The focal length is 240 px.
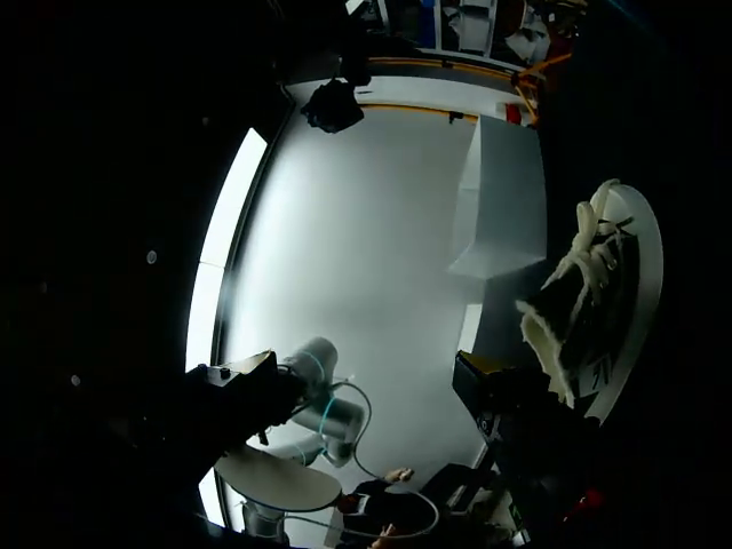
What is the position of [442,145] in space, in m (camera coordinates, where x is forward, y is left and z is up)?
(1.619, -0.569, 0.967)

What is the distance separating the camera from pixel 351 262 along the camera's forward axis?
169.4 cm

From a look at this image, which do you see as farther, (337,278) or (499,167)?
(337,278)

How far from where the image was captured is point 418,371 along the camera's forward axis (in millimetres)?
1544

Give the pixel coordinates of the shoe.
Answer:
(595, 291)

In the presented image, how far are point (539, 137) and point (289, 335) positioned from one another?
5.959 ft

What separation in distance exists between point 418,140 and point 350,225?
2.849ft

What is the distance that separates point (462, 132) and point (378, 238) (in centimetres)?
110.8

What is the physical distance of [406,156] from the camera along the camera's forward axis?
1.68 m

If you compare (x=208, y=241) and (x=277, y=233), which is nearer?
(x=208, y=241)

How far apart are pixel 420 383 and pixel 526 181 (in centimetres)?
151.3

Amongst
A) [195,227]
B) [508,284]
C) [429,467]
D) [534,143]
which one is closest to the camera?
[534,143]

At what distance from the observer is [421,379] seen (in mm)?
1535

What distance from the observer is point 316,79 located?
5.705 feet

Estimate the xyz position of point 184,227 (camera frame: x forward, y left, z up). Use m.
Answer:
(1.683, 1.635, 0.400)

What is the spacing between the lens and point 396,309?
1.61 metres

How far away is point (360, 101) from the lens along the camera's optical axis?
1.93 meters

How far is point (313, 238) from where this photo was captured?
176.6cm
